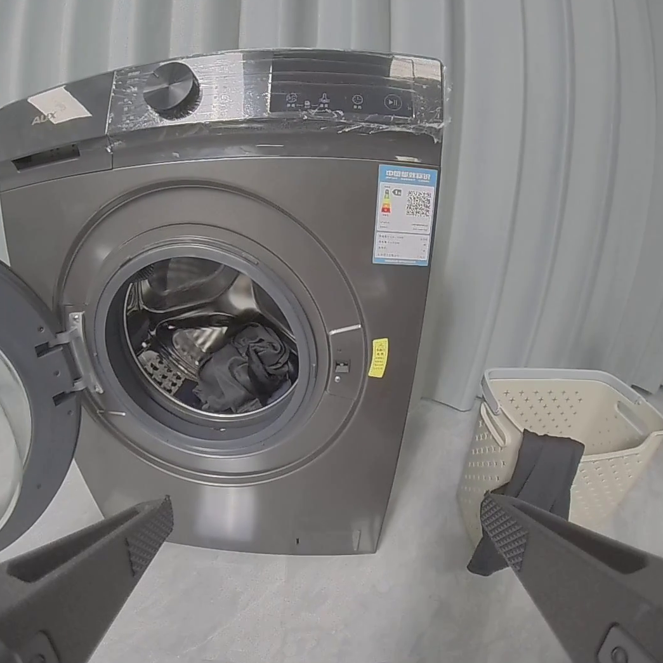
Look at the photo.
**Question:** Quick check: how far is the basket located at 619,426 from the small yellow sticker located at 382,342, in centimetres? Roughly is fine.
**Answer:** 67 cm

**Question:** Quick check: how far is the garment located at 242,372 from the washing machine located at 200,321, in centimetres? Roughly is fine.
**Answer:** 22 cm

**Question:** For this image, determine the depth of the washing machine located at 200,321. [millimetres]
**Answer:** 728 mm

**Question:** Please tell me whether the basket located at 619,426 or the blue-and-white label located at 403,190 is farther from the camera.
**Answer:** The basket

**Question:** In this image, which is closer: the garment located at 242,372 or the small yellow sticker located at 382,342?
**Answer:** The small yellow sticker

